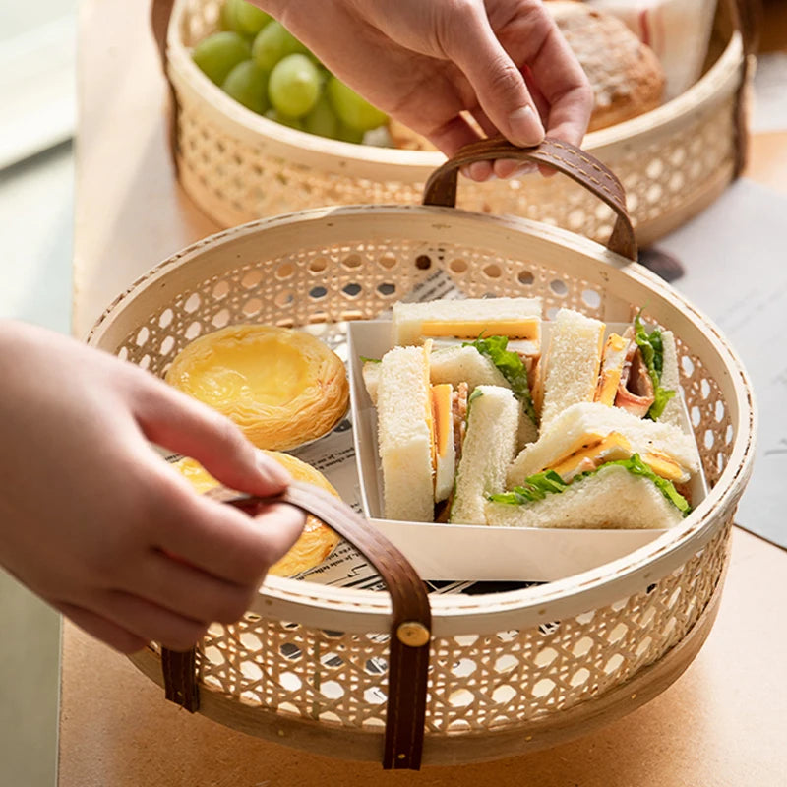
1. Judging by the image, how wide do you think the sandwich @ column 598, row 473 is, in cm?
Best guess: 5.2 centimeters.
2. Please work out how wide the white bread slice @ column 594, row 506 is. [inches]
Looks like 2.0 inches.
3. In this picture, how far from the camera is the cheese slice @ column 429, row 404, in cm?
Somewhere near 70.3 centimeters.
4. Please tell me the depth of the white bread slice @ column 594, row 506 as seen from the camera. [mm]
I'd say 652 millimeters.
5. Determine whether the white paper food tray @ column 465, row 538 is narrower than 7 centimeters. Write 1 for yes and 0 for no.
0
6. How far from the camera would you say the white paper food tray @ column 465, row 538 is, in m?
The white paper food tray @ column 465, row 538 sits about 0.655 meters away.
